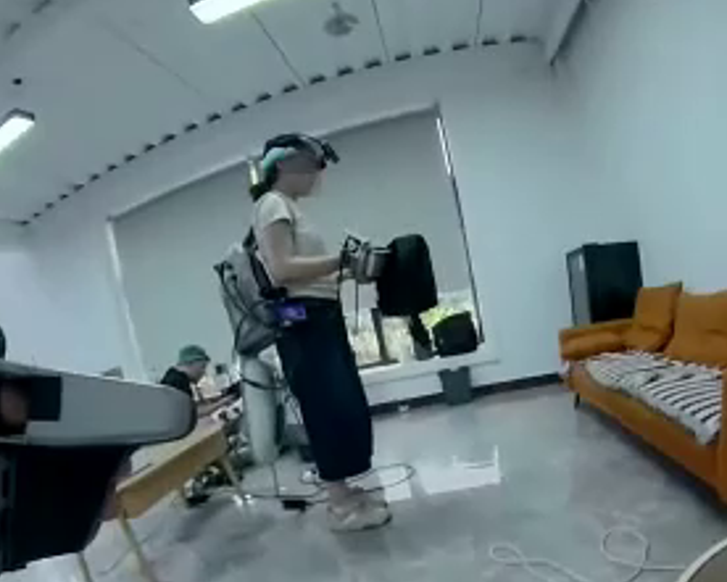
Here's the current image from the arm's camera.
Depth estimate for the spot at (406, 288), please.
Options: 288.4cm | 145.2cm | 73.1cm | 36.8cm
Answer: 145.2cm
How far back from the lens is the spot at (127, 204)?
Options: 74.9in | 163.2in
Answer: 163.2in
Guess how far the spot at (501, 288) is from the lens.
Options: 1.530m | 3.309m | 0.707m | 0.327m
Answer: 3.309m
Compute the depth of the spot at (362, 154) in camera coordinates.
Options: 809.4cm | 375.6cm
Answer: 375.6cm
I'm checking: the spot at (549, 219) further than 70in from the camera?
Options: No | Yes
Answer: Yes
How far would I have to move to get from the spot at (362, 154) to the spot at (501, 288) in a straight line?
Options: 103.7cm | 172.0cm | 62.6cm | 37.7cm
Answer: 172.0cm
